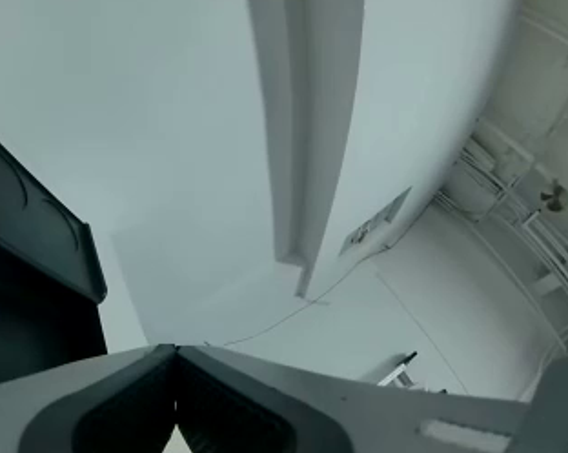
Input: How long would a straight line from the point at (93, 33) to the point at (22, 59) be? (Unit: inches)
Output: Roughly 5.0 inches
Input: Work out how far the point at (406, 255) is from the camera's viewpoint. (Unit: inches)
Output: Roughly 93.1 inches
Input: Give the range difference of the point at (228, 50) relative to the point at (93, 33). (Unit: inches)
Output: Roughly 7.8 inches
